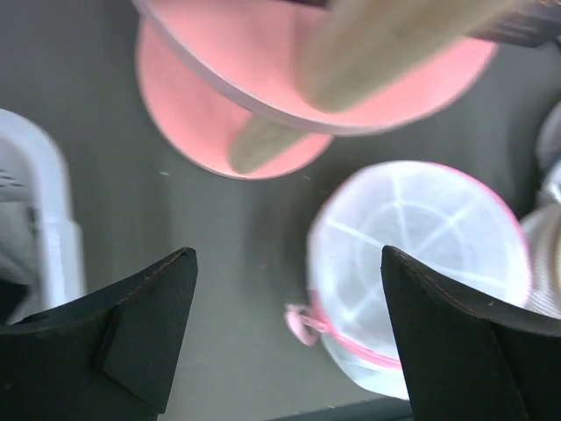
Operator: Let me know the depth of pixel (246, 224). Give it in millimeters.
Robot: 312 millimeters.
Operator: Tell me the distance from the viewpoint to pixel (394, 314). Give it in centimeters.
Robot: It's about 13.0 centimeters away.
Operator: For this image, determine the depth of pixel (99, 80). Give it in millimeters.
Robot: It's roughly 280 millimeters from the lens.
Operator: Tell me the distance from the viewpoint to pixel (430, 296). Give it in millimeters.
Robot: Looks like 96 millimeters.
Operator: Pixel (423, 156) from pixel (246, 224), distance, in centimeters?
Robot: Approximately 20.9 centimeters.
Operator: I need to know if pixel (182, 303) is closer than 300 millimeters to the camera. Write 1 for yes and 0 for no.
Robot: 1
